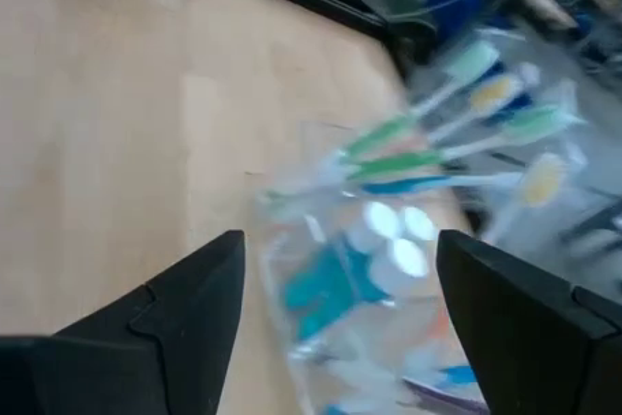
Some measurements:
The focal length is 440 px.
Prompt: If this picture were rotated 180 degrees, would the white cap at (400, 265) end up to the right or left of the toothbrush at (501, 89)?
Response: right

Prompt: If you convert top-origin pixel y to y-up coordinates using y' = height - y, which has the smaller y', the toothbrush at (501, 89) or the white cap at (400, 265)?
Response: the white cap

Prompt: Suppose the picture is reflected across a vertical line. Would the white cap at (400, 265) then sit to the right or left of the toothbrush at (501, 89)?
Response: right

